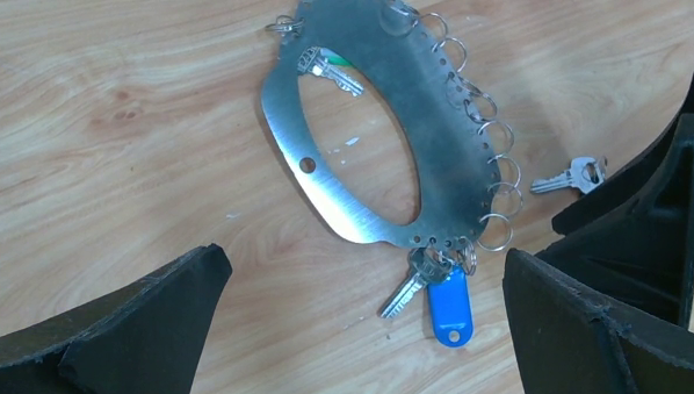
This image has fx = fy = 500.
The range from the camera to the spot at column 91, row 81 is two hundred sixty-four millimetres.
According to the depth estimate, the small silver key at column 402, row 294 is two hundred eighty-one millimetres from the camera.
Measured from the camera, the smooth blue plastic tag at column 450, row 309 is two hundred seventy-nine millimetres away.
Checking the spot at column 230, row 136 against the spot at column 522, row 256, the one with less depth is the spot at column 522, row 256.
